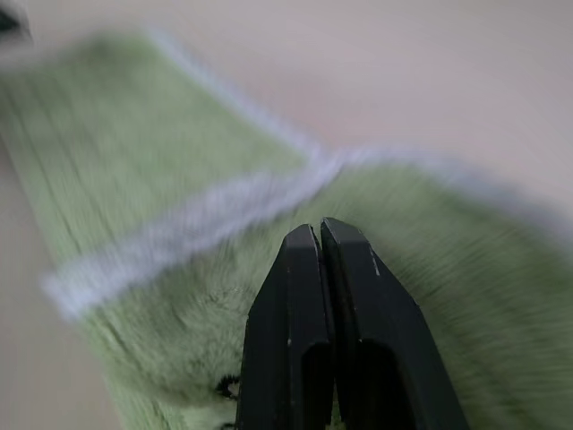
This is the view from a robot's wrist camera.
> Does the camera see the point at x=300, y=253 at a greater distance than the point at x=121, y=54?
Nope.
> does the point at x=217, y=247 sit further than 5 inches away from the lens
Nope.
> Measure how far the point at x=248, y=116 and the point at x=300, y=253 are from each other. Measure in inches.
4.4 inches.
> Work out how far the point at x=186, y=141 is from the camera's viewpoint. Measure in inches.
6.4 inches.
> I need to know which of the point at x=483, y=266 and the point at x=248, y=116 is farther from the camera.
The point at x=248, y=116.
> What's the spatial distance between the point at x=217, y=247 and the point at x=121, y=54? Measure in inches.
7.8 inches.
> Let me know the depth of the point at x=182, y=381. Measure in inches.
3.1 inches.
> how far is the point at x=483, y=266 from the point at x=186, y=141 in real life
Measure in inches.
5.1 inches.
